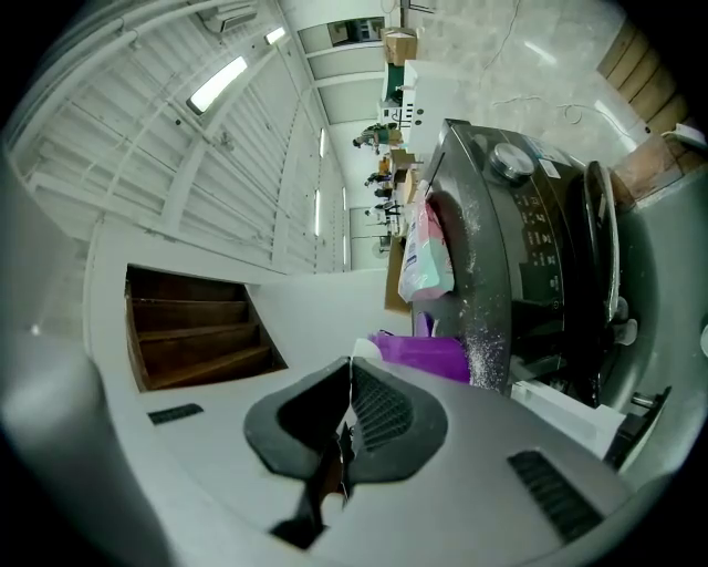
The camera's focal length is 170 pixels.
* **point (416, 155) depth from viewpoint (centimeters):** 321.6
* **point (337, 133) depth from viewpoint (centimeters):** 419.8
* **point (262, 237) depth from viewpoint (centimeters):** 225.5
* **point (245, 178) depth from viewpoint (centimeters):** 180.1
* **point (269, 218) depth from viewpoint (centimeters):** 241.7
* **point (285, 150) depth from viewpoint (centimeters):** 274.9
